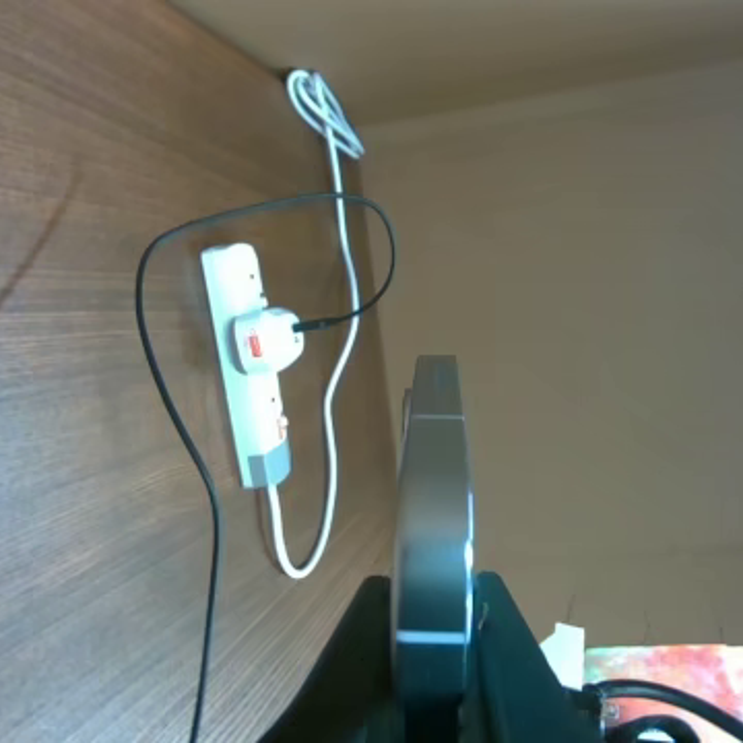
Query: hmm, the white adapter @ 256,339... left of my hand or right?
1: right
2: left
Result: 2
Query: What depth would a depth sensor at the camera report for the white adapter @ 256,339?
1: 318 millimeters
2: 517 millimeters
Result: 2
